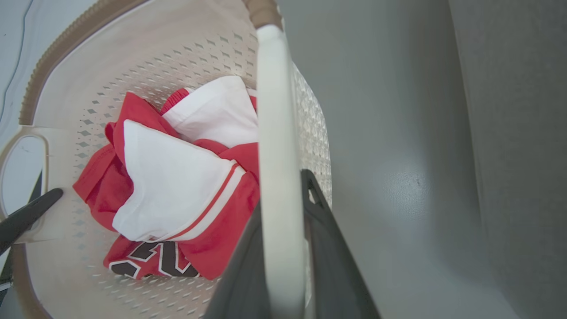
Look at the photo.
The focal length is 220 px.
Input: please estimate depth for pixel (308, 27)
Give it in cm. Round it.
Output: 23 centimeters
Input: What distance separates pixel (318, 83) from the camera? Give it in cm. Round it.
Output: 22 centimeters
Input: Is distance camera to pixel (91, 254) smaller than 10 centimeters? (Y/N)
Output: N
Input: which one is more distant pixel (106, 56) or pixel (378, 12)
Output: pixel (378, 12)
